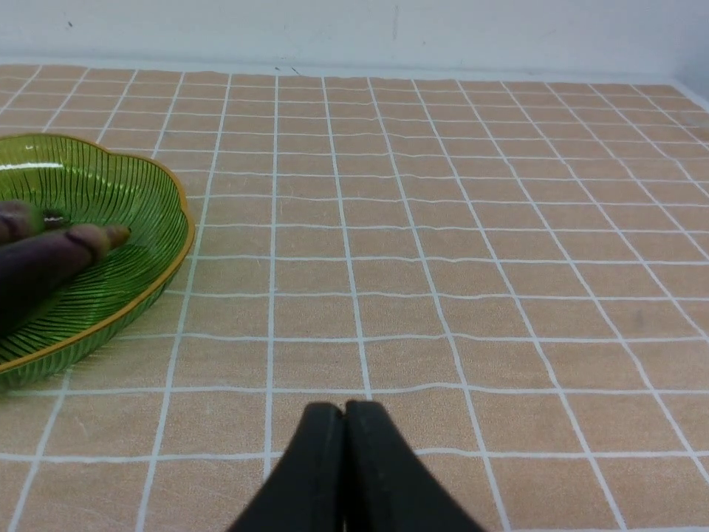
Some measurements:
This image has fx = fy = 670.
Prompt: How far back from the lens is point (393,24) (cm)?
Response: 70.7 cm, roughly.

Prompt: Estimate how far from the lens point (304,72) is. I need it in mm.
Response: 714 mm from the camera.

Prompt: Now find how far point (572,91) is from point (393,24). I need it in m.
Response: Somewhere around 0.200 m.

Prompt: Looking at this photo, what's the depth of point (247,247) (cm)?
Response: Looks like 41.7 cm.

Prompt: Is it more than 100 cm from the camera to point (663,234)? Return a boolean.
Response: False

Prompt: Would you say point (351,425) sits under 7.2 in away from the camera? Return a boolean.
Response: True

